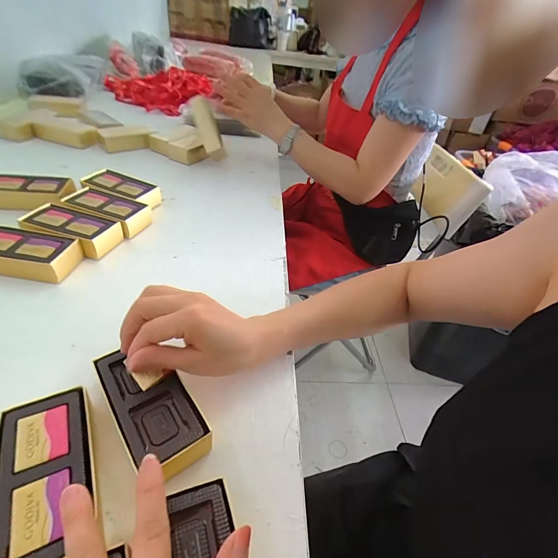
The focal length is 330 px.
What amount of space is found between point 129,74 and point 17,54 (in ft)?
2.055

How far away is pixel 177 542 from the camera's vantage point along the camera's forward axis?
0.661 ft

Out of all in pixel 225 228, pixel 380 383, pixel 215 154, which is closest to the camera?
pixel 225 228

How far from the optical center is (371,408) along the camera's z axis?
3.629ft

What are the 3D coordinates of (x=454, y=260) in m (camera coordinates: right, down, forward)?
(0.177, -0.018, 0.330)

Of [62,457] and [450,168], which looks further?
[450,168]

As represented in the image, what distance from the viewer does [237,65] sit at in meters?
1.273

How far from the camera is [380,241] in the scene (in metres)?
0.793

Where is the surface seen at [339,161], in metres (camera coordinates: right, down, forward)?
(0.122, -0.236, 0.659)

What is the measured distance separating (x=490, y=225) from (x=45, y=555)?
97.5 centimetres

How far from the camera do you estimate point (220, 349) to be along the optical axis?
0.271 m

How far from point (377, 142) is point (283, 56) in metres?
1.762

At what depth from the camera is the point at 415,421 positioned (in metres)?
1.079

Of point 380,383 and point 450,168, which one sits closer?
point 450,168

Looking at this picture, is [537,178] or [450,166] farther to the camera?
[537,178]

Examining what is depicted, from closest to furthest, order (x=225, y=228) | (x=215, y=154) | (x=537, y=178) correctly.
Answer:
(x=225, y=228) → (x=215, y=154) → (x=537, y=178)

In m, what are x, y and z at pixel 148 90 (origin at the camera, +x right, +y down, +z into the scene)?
(-0.370, -0.534, 0.925)

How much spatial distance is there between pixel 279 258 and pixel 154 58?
3.318 feet

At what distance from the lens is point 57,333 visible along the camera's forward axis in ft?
1.122

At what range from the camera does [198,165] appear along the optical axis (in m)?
0.672

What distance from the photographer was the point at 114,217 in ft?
1.503

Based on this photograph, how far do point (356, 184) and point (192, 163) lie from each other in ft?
1.123

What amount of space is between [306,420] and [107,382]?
0.886 m
